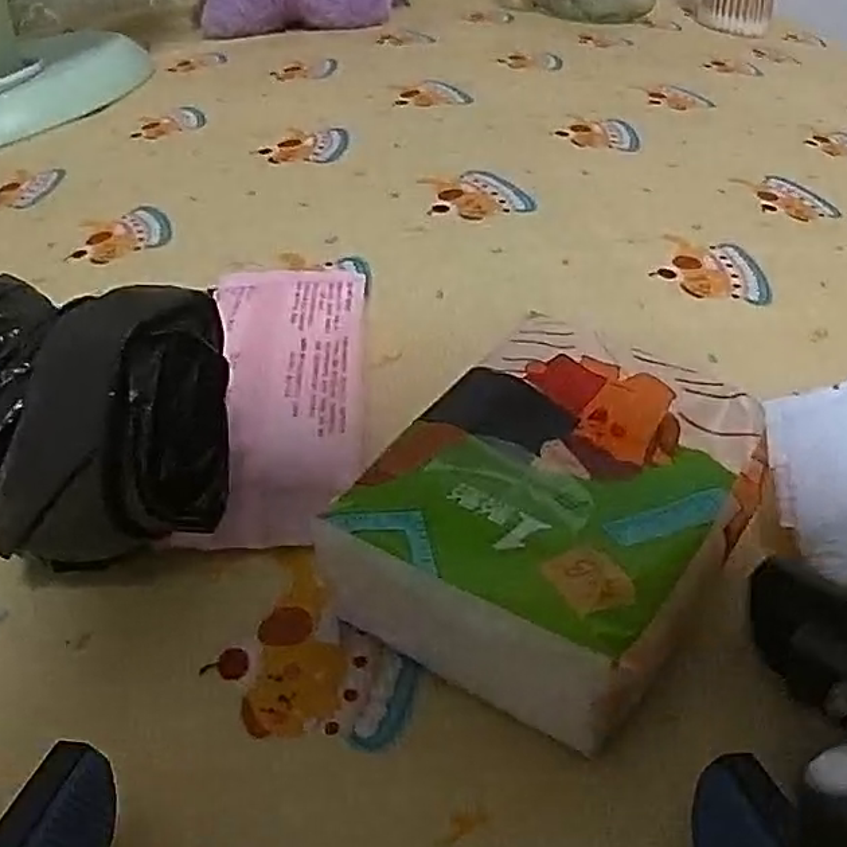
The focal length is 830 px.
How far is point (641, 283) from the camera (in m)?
0.22
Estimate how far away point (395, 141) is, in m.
0.29
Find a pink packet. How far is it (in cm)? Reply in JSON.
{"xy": [295, 326], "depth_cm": 19.2}
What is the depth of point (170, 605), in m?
0.15
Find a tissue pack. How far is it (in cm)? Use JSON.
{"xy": [534, 538], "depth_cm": 12.4}
